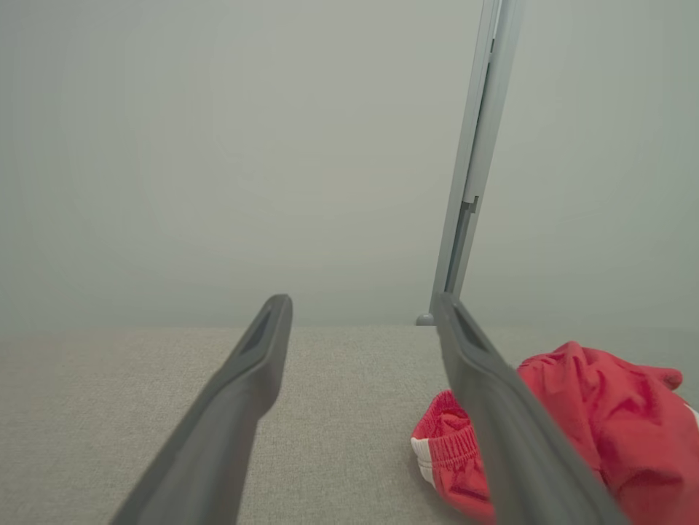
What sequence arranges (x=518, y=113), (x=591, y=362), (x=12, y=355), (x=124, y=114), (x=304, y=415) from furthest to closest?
(x=518, y=113) > (x=124, y=114) > (x=12, y=355) > (x=304, y=415) > (x=591, y=362)

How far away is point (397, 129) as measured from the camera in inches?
24.89

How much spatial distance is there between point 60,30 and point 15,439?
552mm

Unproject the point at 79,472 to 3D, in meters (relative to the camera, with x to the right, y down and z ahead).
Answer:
(-0.175, 0.136, 0.227)

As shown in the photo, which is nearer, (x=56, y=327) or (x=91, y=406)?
(x=91, y=406)

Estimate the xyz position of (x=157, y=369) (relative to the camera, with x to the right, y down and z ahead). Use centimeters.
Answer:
(-18.0, 10.1, 34.0)

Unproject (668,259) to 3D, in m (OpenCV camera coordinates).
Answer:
(0.762, -0.009, 0.796)

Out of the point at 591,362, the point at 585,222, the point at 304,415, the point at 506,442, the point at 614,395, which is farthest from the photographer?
the point at 585,222

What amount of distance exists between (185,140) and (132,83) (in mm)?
103

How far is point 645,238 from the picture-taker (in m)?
0.77

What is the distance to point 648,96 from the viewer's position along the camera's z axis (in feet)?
2.18

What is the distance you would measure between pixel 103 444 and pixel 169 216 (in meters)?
0.45

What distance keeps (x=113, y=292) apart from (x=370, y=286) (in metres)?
0.47

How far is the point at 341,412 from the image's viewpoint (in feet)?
0.95

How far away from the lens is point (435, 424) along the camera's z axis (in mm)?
259

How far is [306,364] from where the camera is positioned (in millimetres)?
357

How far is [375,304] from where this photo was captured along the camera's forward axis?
0.74m

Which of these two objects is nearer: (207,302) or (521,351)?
(521,351)

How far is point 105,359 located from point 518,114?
28.68 inches

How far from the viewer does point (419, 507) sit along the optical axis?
8.40 inches

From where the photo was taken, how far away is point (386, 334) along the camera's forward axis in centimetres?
43.7

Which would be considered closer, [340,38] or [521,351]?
[521,351]
